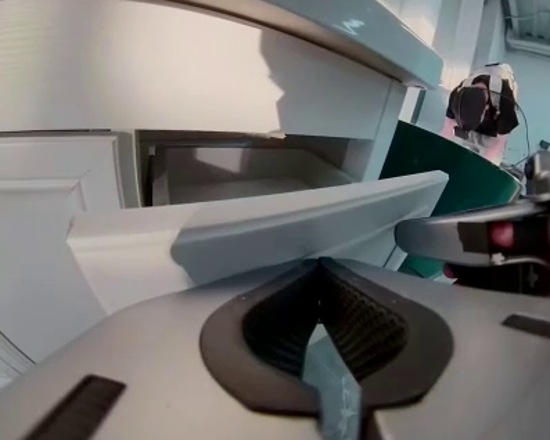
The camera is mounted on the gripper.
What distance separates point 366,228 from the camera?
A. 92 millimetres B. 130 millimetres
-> B
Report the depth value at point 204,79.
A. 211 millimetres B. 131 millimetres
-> B
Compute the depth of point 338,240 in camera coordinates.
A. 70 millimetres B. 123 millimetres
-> B
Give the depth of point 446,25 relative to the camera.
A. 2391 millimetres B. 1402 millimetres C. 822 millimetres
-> C
